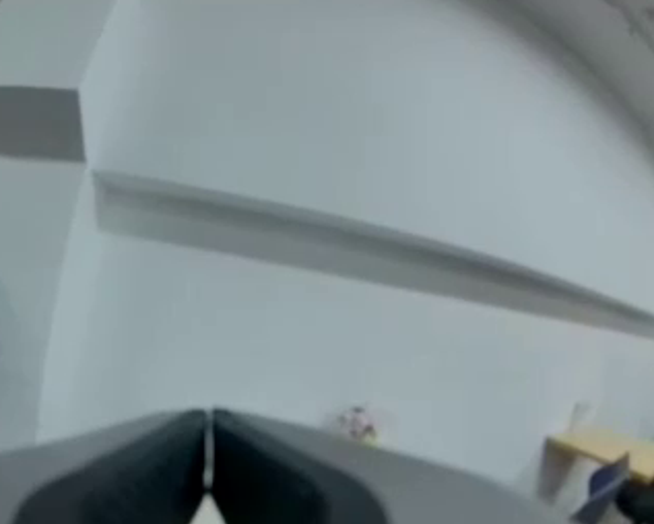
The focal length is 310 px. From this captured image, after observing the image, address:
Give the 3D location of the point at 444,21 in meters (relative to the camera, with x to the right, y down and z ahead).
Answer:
(0.606, -1.042, 1.264)

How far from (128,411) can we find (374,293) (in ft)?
2.974

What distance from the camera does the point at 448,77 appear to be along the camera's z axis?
1.191m

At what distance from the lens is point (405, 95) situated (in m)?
1.083

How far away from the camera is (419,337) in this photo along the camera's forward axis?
1.195 meters

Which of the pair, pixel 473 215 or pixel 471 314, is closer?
pixel 473 215

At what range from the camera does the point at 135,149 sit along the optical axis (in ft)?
2.327

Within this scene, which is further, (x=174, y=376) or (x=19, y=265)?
(x=174, y=376)

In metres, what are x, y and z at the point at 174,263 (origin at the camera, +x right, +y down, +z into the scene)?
(-0.461, 0.003, 0.874)

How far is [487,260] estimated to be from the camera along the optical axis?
122.9 centimetres

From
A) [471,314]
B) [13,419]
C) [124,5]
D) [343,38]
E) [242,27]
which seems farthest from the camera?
[471,314]

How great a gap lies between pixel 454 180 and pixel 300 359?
0.799m

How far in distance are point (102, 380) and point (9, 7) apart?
4.015 ft

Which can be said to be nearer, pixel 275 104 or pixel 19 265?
pixel 19 265

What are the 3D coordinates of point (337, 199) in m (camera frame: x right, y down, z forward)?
(0.034, -0.181, 0.924)

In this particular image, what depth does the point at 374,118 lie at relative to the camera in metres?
1.014

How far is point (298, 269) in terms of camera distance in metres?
1.030

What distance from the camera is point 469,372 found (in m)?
1.285

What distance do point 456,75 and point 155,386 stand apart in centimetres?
160.6

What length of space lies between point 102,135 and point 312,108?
2.099 feet

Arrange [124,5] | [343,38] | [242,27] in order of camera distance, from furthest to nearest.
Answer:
[343,38] > [242,27] > [124,5]

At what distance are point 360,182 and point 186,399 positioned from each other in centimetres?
85.2

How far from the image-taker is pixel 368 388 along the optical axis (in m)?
1.097
